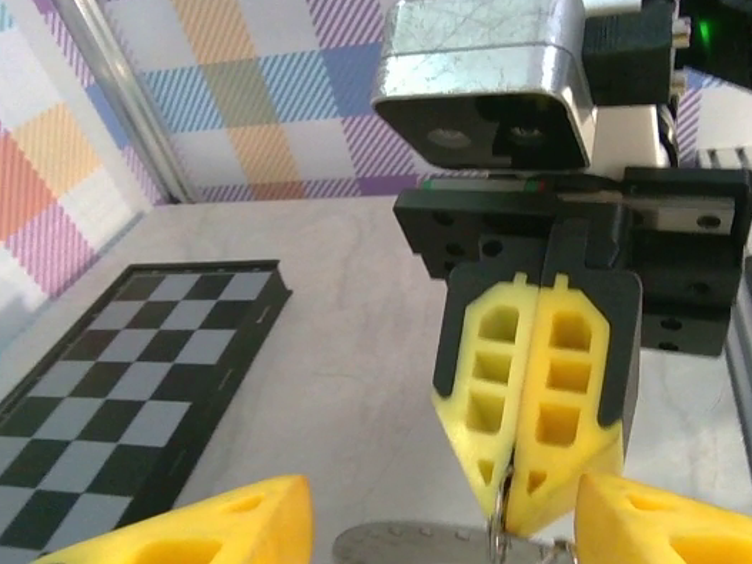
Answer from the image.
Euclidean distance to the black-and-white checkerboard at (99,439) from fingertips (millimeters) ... 414
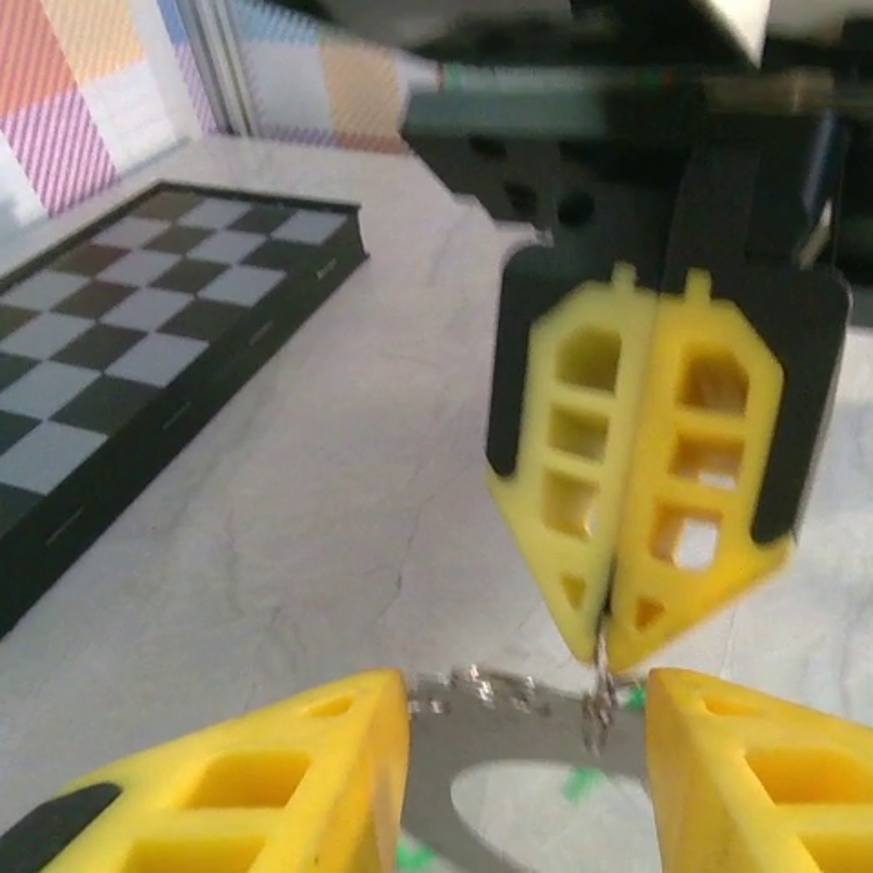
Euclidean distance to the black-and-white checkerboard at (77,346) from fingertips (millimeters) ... 402
